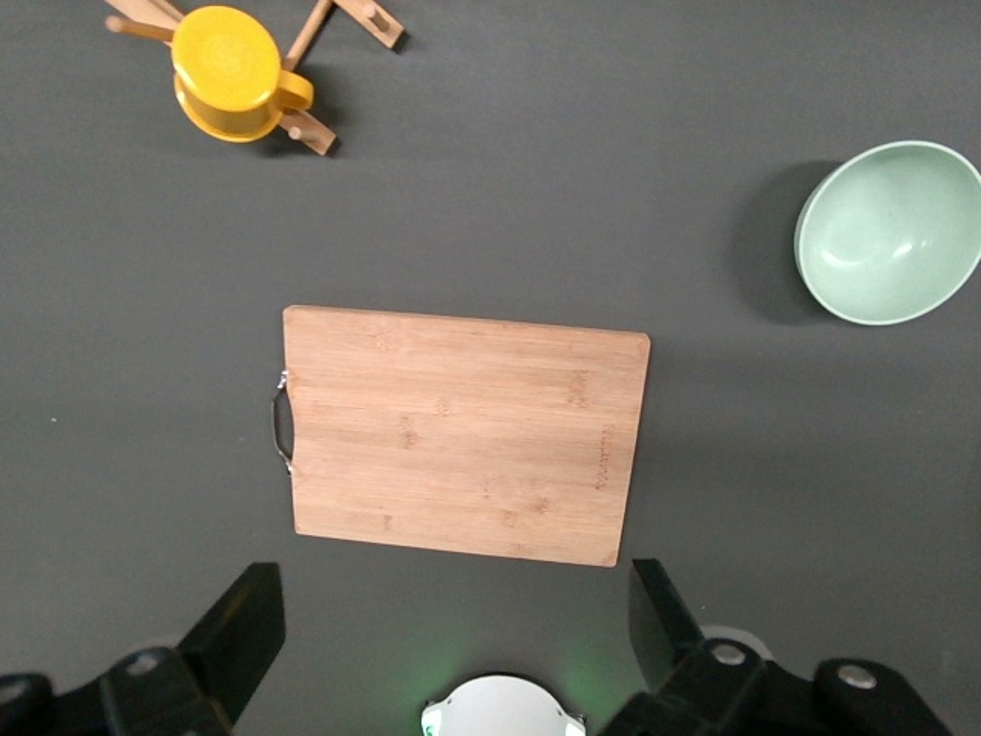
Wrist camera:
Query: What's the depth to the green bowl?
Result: About 483 mm.
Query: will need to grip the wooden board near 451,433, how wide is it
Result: About 324 mm.
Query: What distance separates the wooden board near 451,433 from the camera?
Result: About 562 mm.
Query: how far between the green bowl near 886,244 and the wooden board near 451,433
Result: About 405 mm.
